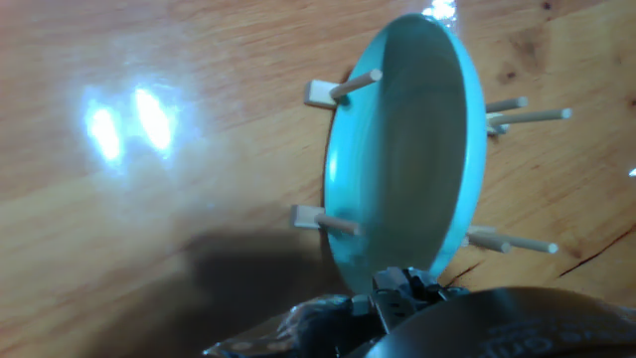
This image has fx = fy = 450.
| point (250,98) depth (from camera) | 0.40 m |
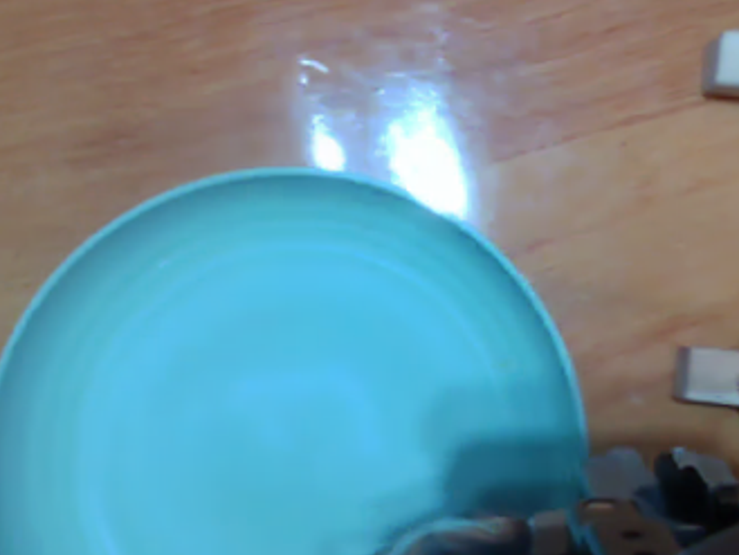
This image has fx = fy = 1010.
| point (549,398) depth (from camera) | 0.35 m |
